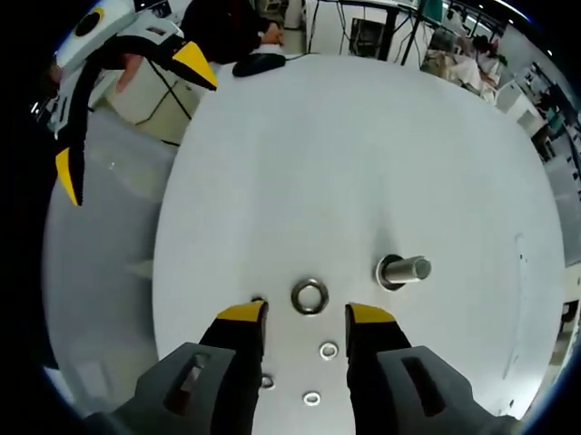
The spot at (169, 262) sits 18.4 centimetres from the camera.
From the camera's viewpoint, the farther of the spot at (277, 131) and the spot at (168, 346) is the spot at (277, 131).
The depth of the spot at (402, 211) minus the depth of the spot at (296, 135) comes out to -3.7 centimetres.
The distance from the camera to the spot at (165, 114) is 129.7 centimetres.
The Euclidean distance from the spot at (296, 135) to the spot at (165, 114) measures 187.2 centimetres.
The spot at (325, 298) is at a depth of 16.8 centimetres.
